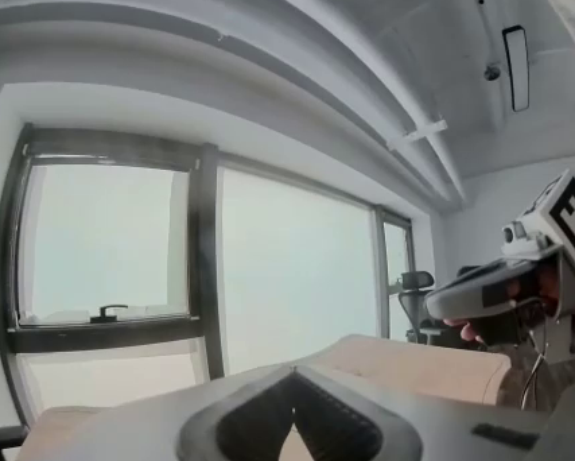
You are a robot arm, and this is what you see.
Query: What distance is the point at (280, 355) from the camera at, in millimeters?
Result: 1082 millimeters
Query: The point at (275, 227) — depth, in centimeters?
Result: 126.6 centimeters
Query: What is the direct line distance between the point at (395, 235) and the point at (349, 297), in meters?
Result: 1.113 meters
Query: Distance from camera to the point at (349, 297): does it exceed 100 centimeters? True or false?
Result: true
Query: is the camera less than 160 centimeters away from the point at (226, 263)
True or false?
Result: true
